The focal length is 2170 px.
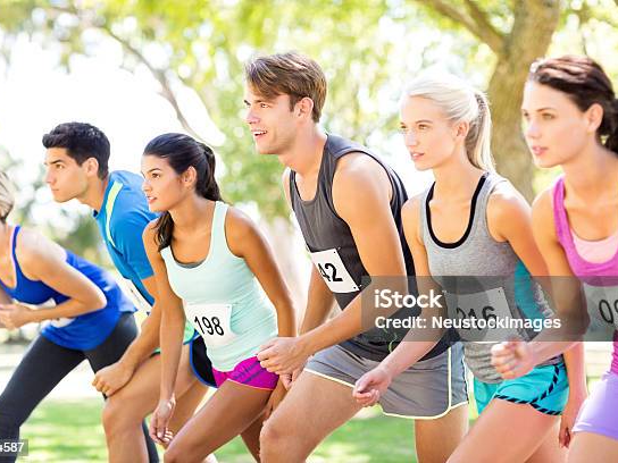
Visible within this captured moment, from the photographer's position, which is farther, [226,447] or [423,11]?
[423,11]

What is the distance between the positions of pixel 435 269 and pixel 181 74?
3521 centimetres

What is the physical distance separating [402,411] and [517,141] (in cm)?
1093

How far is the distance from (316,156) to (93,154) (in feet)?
8.73

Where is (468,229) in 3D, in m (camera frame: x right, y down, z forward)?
(0.57, -0.01, 7.71)

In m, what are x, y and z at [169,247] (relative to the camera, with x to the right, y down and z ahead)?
(-0.62, 0.07, 9.58)

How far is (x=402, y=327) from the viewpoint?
8.63m

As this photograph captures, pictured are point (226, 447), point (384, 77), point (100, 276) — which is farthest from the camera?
point (384, 77)

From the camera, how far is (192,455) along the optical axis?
8.93m

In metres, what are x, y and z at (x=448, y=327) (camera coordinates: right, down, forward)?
(0.53, 0.37, 8.31)

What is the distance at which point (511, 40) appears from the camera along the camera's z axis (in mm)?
19024

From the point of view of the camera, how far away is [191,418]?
949cm

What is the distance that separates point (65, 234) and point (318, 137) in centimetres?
6627

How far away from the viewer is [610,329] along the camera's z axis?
718 cm

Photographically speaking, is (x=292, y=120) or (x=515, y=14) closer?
(x=292, y=120)

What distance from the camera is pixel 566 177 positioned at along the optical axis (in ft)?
22.6

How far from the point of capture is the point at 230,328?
936 centimetres

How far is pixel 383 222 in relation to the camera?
817 centimetres

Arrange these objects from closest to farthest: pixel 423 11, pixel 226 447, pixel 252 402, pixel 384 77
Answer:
1. pixel 252 402
2. pixel 226 447
3. pixel 423 11
4. pixel 384 77

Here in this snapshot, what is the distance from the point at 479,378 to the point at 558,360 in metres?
0.59

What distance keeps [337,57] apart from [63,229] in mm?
40800

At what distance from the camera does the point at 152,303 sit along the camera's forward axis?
1066 centimetres

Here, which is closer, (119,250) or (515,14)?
(119,250)
